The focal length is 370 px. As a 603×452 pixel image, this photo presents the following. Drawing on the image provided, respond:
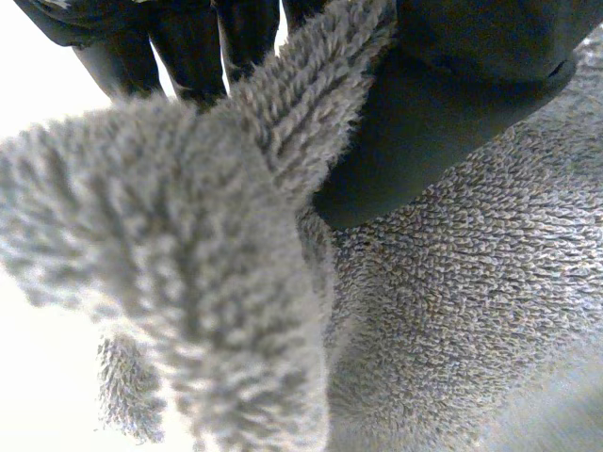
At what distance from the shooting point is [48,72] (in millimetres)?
563

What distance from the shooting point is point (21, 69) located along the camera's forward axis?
21.65 inches

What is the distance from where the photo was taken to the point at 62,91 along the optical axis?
57.2 centimetres
